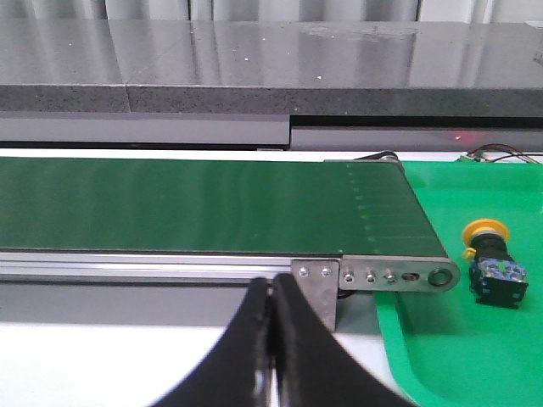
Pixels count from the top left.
- Give the depth of point column 202, row 147 relative to the camera.
(1) 14.7 cm
(2) 128.5 cm
(3) 62.3 cm
(4) 30.2 cm
- (3)
- Give the depth of point column 424, row 136 relative to the camera.
(1) 59.8 cm
(2) 33.8 cm
- (1)
- Give the depth of point column 274, row 167 relative to the camera.
(1) 41.0 cm
(2) 66.3 cm
- (1)
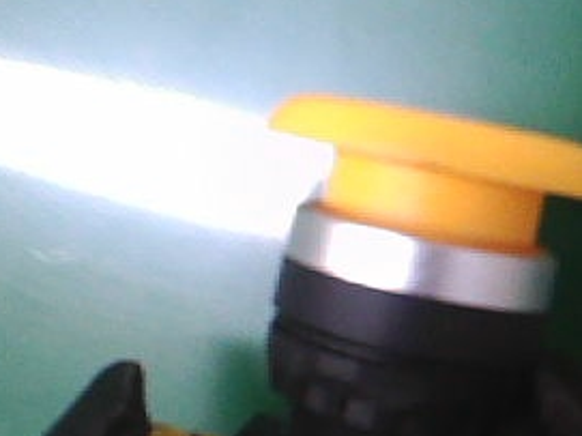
- Give the depth of point column 366, row 59 relative to the camera.
(1) 3.4 cm
(2) 7.1 cm
(3) 14.8 cm
- (3)
- Give the depth of point column 351, row 338 relative to the camera.
(1) 9.9 cm
(2) 4.6 cm
- (1)
- Give the depth of point column 574, row 28 relative to the camera.
(1) 8.9 cm
(2) 14.4 cm
- (2)
